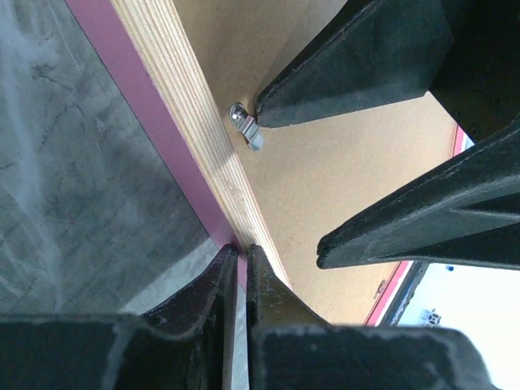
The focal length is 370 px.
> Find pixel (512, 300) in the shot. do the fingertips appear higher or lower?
higher
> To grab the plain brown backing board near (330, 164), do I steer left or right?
right
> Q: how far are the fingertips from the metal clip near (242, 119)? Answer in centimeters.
5.2
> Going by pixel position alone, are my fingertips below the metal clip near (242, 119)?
yes
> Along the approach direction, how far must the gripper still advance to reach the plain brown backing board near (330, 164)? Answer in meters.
0.067
